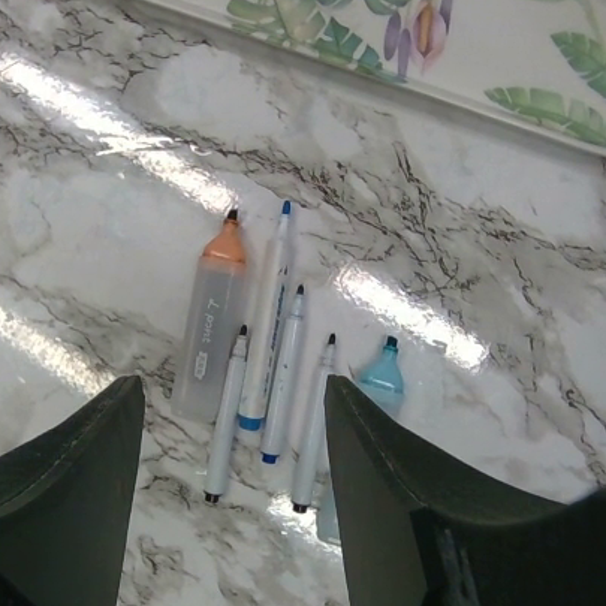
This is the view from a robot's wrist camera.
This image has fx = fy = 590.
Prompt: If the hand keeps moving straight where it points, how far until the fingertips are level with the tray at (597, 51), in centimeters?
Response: 18.9 centimeters.

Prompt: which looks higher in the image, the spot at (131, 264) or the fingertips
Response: The spot at (131, 264).

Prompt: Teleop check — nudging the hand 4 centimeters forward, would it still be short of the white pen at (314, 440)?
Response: Yes.

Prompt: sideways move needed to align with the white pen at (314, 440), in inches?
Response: Right: 1.4 inches.

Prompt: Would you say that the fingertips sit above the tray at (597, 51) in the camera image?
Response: No.

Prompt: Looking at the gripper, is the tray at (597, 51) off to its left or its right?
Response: Right.

